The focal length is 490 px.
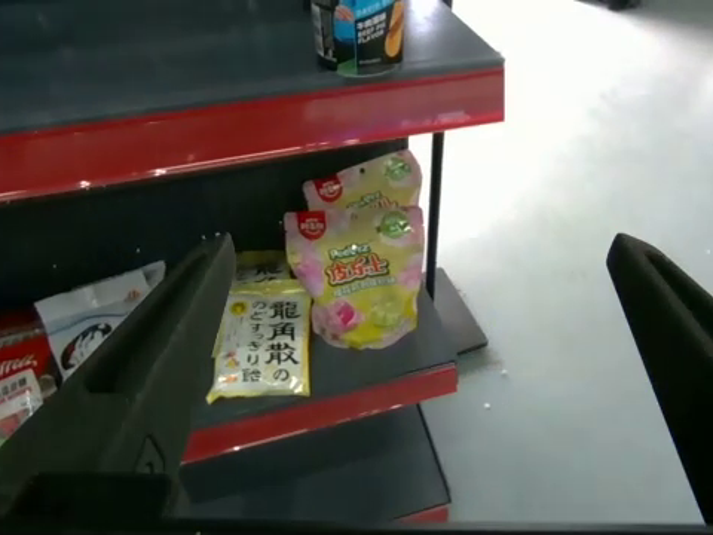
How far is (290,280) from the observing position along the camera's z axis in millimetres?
771

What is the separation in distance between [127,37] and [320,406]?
467 millimetres

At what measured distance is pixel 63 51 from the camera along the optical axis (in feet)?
1.367

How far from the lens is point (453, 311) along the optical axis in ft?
4.551

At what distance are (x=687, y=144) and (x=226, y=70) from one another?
7.331 ft

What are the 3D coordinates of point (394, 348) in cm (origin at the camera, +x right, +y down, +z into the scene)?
(5.5, 11.6, 70.1)

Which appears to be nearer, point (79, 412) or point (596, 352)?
point (79, 412)

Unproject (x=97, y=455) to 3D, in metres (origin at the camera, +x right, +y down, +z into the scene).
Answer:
(-0.035, 0.025, 0.067)

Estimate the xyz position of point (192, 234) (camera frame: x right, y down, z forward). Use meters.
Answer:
(-0.270, -0.055, 0.820)

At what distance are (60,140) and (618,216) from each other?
1817 mm

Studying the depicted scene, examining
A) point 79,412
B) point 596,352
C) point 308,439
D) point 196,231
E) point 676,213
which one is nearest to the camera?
point 79,412

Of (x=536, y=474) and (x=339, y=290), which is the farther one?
(x=536, y=474)

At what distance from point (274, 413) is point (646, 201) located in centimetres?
171.2

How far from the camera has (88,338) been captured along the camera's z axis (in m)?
0.662

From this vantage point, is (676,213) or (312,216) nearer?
(312,216)

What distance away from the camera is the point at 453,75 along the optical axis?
0.357 metres

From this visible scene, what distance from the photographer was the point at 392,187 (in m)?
0.649

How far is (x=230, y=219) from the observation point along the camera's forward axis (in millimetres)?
824

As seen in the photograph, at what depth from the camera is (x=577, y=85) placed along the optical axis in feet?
7.599

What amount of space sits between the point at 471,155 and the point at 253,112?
1753 millimetres

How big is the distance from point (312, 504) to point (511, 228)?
3.737ft

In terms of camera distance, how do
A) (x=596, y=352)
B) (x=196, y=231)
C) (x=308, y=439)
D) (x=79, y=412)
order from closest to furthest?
(x=79, y=412) < (x=196, y=231) < (x=308, y=439) < (x=596, y=352)

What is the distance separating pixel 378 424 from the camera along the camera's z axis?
3.435 ft
